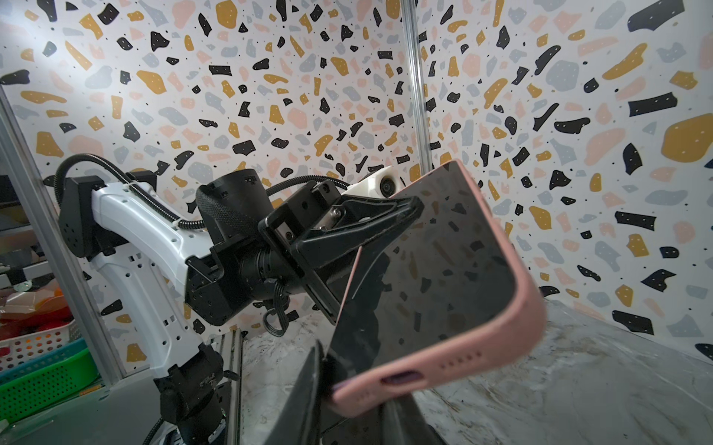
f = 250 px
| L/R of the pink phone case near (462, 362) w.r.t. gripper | right |
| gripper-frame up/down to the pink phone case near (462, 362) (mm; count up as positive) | 29 |
